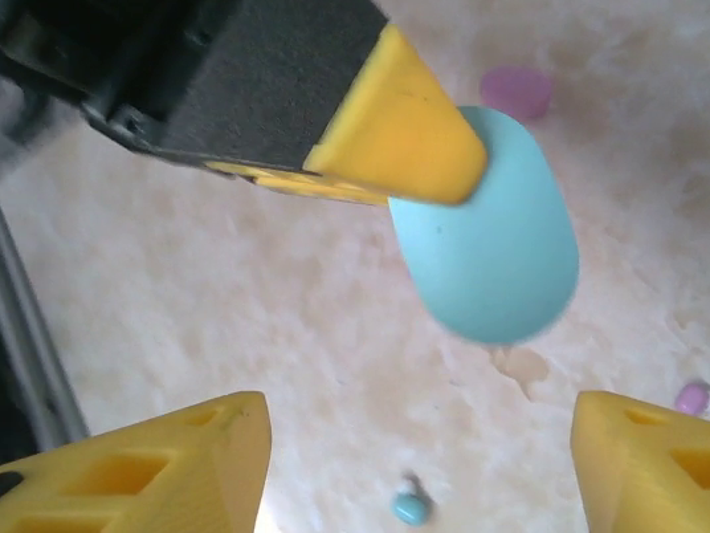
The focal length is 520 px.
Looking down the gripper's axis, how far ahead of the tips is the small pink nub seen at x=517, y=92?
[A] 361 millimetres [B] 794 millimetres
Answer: [A] 361 millimetres
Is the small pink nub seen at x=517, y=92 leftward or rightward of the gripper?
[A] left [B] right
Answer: [B] right
